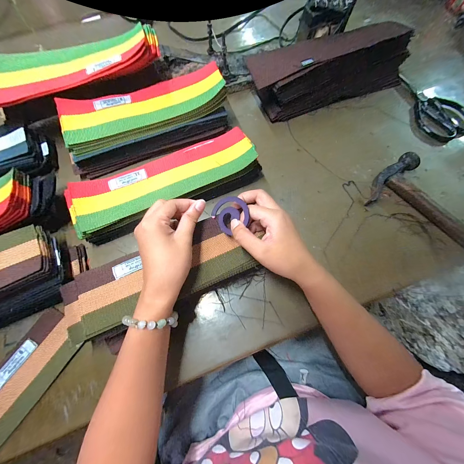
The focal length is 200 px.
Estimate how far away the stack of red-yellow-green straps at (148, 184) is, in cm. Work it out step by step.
Edges: (70, 217), (257, 154)
Physical span: about 33.5 cm
Span in pixels = sqrt((257 - 70)^2 + (217 - 154)^2) = 197 px
Depth = focal length * physical span / span in pixels = 200 * 33.5 / 197 = 34.0 cm
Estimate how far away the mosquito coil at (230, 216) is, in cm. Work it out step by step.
Edges: (226, 197), (247, 227)
Physical span: about 4.8 cm
Span in pixels = sqrt((247 - 226)^2 + (227 - 197)^2) = 37 px
Depth = focal length * physical span / span in pixels = 200 * 4.8 / 37 = 25.9 cm
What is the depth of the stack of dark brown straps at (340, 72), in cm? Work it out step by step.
Edges: (251, 79), (413, 35)
Physical span: about 32.0 cm
Span in pixels = sqrt((413 - 251)^2 + (79 - 35)^2) = 168 px
Depth = focal length * physical span / span in pixels = 200 * 32.0 / 168 = 38.1 cm
